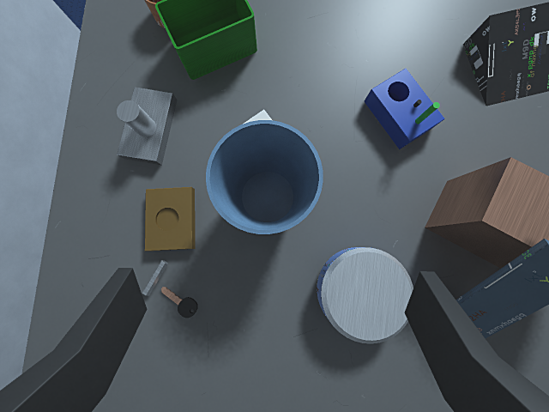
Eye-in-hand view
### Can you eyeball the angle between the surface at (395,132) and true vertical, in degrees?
0

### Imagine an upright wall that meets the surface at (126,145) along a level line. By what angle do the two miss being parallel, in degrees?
90

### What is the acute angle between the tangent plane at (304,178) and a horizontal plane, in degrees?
82

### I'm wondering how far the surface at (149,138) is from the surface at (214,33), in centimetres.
12

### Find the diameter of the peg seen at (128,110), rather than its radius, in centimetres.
2

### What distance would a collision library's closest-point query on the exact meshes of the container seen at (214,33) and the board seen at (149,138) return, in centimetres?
3

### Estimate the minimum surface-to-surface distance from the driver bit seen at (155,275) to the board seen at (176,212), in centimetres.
1

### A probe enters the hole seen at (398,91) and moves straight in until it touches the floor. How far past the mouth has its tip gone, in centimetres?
2

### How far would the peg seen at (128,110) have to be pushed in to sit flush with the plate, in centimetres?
4

